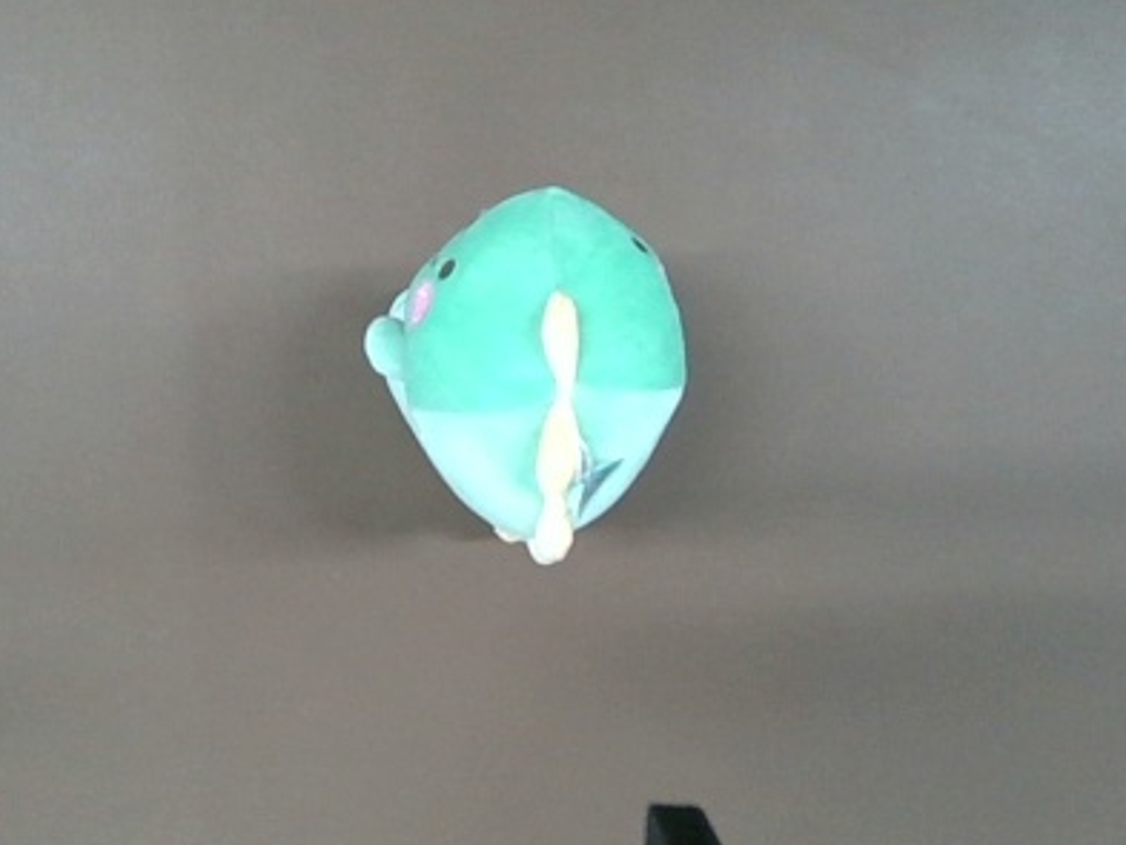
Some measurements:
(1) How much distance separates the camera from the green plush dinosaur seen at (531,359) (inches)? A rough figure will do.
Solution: Depth: 15 inches.
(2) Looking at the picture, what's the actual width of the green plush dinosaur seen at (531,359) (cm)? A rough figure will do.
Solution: 10 centimeters, roughly.
